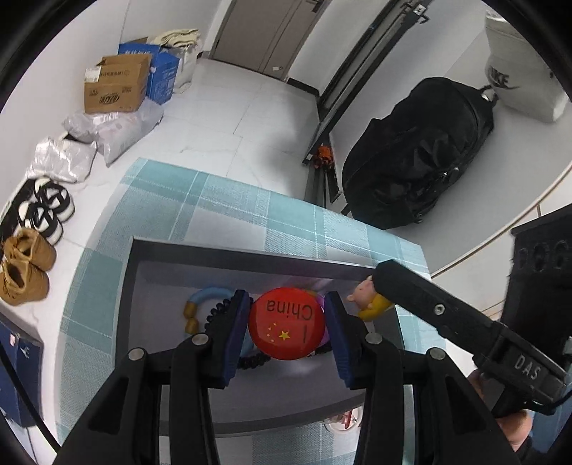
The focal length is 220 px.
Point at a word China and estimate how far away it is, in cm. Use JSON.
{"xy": [289, 309], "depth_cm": 10.3}
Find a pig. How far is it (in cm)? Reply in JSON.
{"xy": [368, 299], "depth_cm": 11.1}
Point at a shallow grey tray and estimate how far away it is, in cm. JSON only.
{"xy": [228, 255], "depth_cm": 12.4}
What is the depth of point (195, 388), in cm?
5.1
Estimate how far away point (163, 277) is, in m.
0.135
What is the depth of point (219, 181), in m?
0.224
